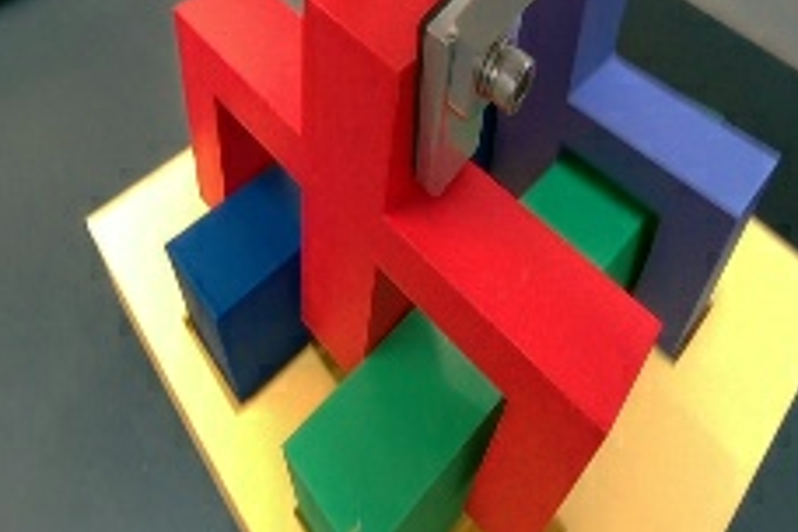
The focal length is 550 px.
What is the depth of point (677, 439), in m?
0.20
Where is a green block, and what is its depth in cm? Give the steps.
Location: (386, 467)
Edges: (324, 402), (450, 524)
Size in pixels = sqrt((450 - 324)^2 + (524 - 402)^2) = 175 px
Real size ≈ 4.9 cm
Distance from the camera = focal length * real size / size in pixels = 550 * 4.9 / 175 = 15.4 cm
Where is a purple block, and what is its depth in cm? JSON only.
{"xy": [694, 169], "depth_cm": 18.0}
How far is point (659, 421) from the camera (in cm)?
19.9
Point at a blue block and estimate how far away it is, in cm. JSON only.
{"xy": [239, 267], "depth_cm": 17.6}
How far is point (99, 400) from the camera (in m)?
0.25
